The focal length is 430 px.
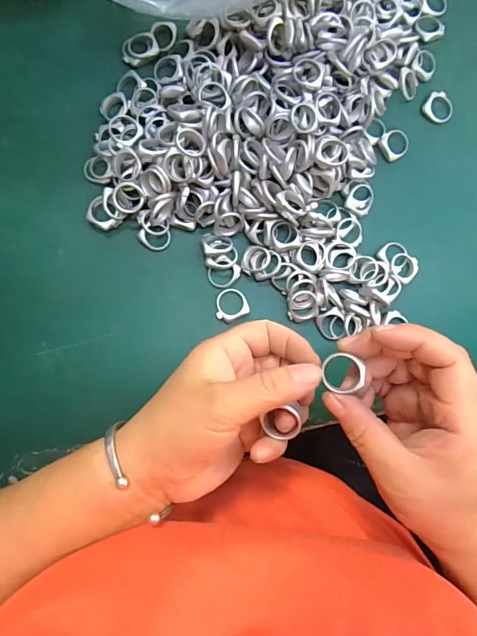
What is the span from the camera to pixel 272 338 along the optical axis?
0.837ft

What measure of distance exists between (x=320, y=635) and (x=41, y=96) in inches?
14.55

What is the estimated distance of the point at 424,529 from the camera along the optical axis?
221 mm

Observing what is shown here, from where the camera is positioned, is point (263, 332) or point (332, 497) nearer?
point (263, 332)

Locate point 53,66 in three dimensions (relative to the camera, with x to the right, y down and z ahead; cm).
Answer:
(-13.8, -18.8, 31.4)

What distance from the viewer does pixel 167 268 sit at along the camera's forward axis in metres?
0.312

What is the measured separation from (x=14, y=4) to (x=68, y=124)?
0.104 m

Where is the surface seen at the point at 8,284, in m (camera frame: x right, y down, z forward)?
(-0.162, -0.024, 0.301)

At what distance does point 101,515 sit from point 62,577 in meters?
0.029

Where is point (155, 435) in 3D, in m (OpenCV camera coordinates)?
(-0.041, 0.058, 0.214)

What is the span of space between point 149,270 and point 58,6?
214mm

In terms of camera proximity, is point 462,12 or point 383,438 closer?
point 383,438

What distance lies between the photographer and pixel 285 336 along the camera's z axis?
0.830ft

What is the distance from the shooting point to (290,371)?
22.4 cm

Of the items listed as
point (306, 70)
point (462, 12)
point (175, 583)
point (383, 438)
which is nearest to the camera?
point (175, 583)

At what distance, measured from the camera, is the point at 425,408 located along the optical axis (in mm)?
229

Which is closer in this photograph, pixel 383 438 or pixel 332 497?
pixel 383 438

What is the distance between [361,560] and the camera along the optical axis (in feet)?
0.747

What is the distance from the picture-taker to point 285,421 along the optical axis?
0.234m

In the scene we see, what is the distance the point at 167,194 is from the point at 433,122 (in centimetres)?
21.7

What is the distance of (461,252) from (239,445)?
220mm

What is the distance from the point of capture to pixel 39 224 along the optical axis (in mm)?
305

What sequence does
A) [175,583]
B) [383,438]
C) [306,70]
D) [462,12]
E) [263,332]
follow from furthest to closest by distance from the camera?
1. [462,12]
2. [306,70]
3. [263,332]
4. [383,438]
5. [175,583]
